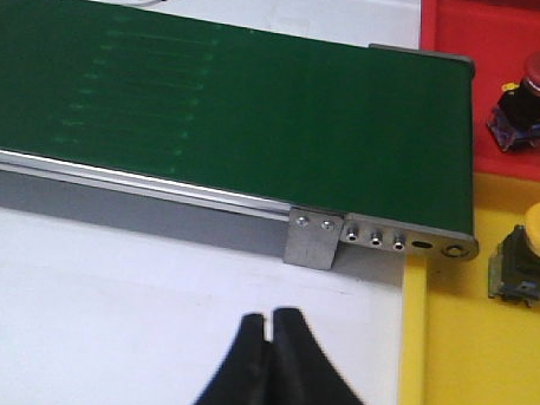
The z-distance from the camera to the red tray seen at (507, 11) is 56.5 centimetres.
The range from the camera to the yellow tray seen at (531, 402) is 35.7 centimetres.
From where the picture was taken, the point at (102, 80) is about 39.7 centimetres away.
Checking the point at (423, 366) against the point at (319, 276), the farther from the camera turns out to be the point at (319, 276).
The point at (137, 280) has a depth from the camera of 39.4 centimetres.
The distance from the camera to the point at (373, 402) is 35.6 centimetres.
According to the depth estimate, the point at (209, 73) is 40.6 centimetres from the camera.
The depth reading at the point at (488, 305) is 39.2 centimetres.
